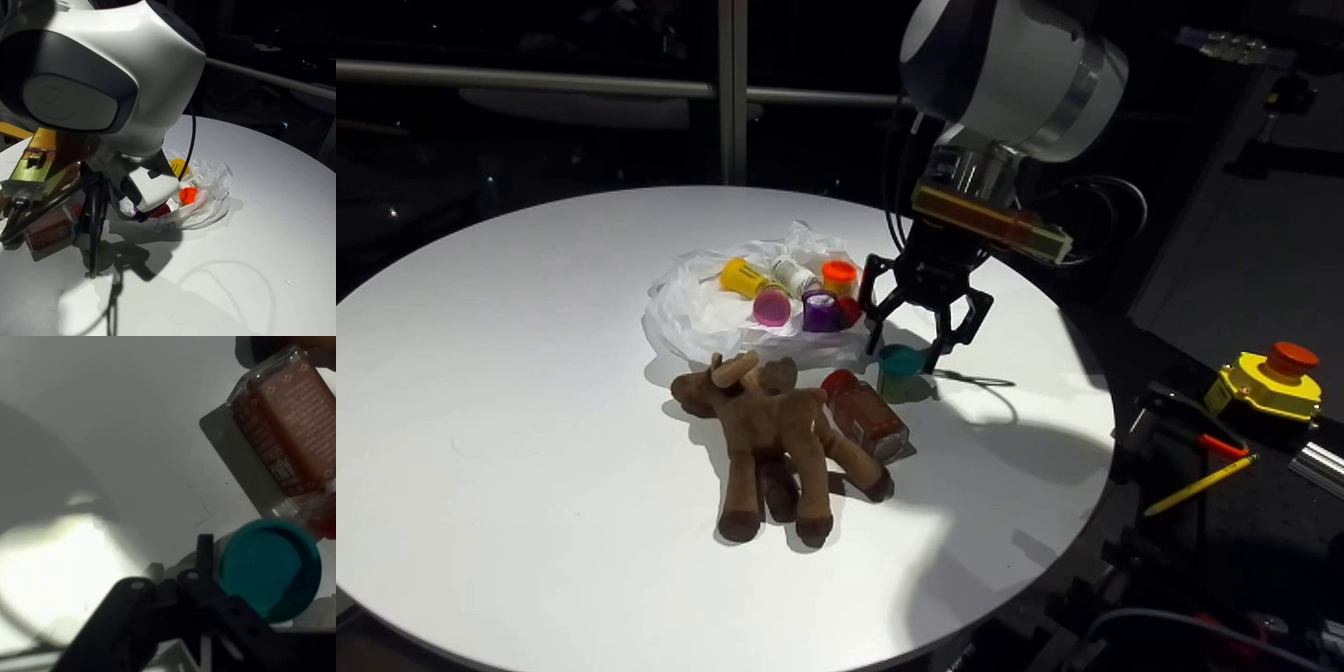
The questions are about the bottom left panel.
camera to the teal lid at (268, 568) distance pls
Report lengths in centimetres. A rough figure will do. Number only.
16
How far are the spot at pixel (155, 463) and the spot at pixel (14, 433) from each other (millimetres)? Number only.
81
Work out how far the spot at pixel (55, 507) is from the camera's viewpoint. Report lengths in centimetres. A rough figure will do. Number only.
21
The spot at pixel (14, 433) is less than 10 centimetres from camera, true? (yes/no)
no
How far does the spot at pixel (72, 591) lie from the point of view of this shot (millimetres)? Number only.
209
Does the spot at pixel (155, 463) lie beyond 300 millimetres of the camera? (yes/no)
no
